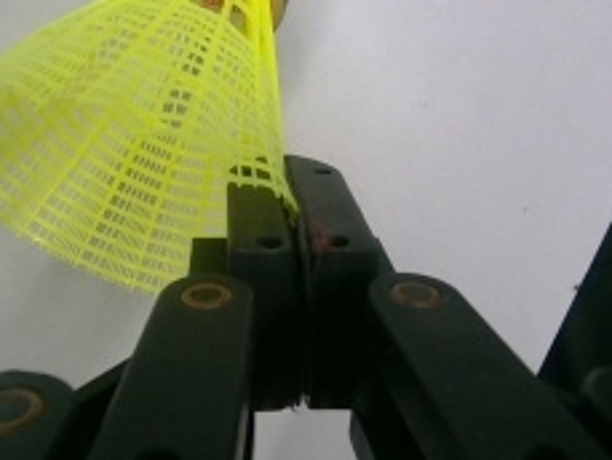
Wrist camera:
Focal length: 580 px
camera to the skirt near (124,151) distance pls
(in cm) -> The estimated depth of the skirt near (124,151) from the camera is 11.2 cm.
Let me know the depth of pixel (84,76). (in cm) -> From the viewpoint of this photo, pixel (84,76) is 9.7 cm away.
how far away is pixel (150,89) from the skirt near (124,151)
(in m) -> Measured in 3D, the distance from the skirt near (124,151) to pixel (150,89) is 0.018 m.
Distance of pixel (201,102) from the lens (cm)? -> Looking through the camera, pixel (201,102) is about 10.1 cm away.
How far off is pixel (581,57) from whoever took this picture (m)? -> The estimated depth of pixel (581,57) from the camera is 0.178 m.
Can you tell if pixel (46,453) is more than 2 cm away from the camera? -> Yes
